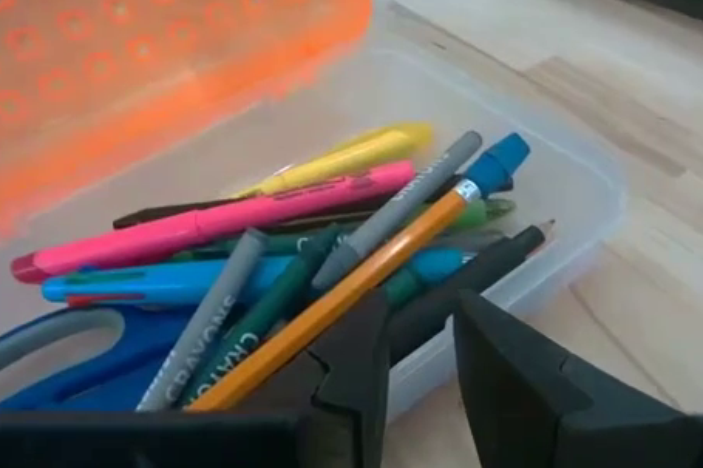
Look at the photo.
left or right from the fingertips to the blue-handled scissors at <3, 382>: left
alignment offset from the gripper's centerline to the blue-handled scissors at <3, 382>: left by 13.1 cm, down by 5.0 cm
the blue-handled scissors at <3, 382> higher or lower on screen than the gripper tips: lower
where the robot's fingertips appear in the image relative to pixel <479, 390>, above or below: above
